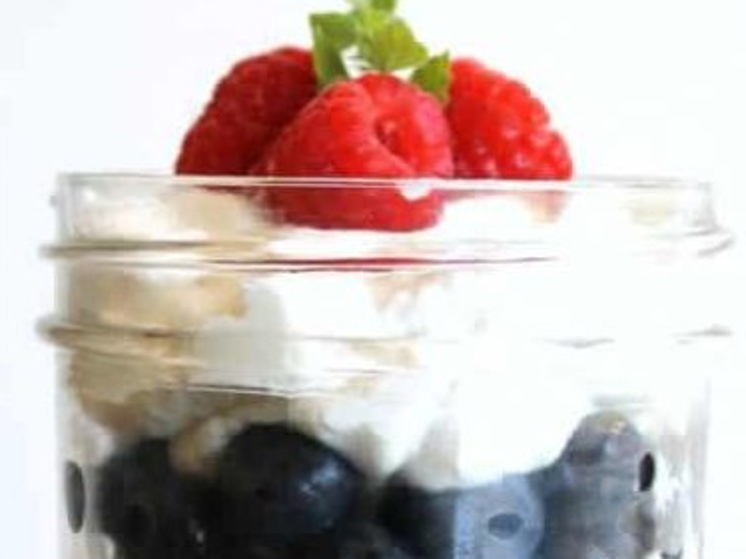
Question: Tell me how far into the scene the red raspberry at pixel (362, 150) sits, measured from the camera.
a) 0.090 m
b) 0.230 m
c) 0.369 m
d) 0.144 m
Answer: c

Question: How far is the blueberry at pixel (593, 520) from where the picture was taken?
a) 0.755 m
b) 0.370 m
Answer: b

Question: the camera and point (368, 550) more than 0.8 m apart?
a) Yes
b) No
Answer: b

